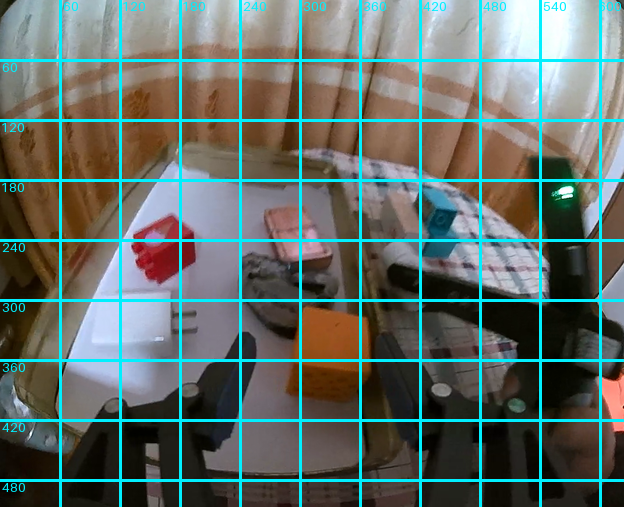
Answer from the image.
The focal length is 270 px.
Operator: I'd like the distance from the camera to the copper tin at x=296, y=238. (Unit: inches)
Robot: 9 inches
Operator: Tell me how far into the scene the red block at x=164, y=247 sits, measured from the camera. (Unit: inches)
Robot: 7 inches
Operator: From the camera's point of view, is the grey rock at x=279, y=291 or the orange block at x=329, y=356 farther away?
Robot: the grey rock
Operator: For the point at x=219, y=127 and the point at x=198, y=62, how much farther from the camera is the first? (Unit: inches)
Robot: 5 inches
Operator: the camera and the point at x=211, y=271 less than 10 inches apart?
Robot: yes
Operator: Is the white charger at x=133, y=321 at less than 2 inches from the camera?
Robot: no
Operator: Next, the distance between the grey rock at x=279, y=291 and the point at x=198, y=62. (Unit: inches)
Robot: 16 inches
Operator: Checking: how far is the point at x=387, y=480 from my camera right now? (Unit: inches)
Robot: 4 inches
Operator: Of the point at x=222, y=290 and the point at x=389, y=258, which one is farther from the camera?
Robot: the point at x=389, y=258
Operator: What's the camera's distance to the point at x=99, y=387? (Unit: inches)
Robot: 4 inches
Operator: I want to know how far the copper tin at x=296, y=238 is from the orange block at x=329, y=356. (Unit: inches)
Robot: 5 inches
